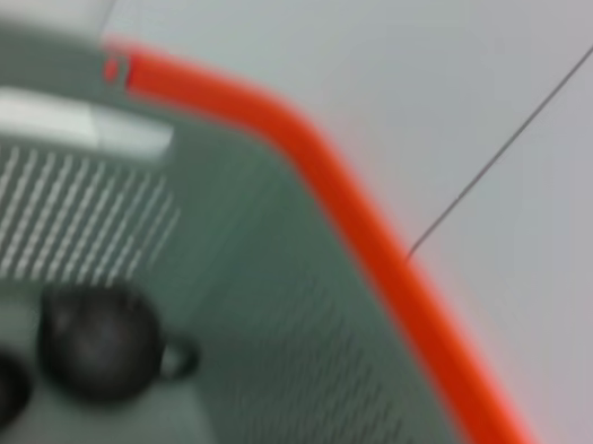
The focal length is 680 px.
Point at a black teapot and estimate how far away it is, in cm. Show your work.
Location: (99, 345)
Edges: (116, 286), (119, 400)
Apparent size = sqrt((119 - 116)^2 + (400 - 286)^2) = 114 px
Physical size: about 7.0 cm
Distance from the camera = focal length * physical size / apparent size = 680 * 7.0 / 114 = 41.8 cm
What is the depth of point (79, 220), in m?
0.418
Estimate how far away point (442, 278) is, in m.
0.360
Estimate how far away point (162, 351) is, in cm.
44.2
